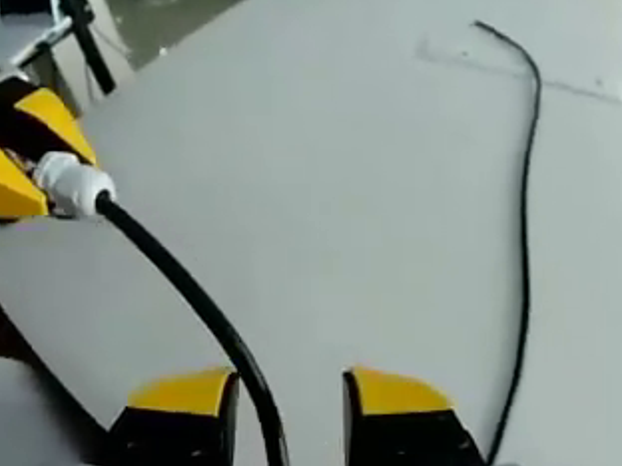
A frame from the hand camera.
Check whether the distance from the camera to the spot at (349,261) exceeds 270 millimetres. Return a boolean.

True

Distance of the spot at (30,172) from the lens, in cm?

11.8

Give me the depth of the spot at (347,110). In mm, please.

486

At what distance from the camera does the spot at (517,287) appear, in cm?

30.6

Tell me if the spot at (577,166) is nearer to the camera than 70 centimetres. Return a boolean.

True

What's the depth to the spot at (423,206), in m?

0.375

